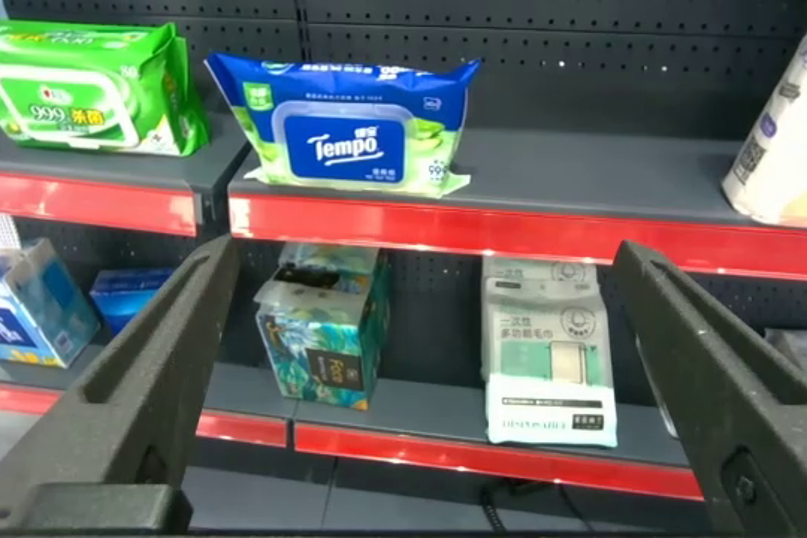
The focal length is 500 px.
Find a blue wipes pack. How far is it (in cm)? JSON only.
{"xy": [351, 126], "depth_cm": 37.8}
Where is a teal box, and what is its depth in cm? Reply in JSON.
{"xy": [9, 292], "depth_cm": 64.9}
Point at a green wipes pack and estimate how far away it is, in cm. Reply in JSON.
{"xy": [82, 87], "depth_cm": 41.4}
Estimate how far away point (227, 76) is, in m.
0.375
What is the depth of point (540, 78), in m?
0.609
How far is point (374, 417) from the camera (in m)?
0.694
